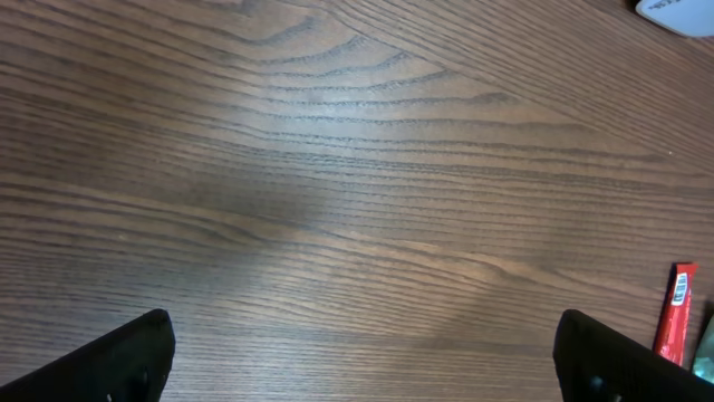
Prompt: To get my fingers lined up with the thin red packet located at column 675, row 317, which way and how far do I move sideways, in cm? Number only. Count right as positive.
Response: 33.1

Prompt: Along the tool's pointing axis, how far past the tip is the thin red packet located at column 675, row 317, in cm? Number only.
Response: 21.3

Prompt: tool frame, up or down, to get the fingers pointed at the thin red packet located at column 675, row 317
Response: down

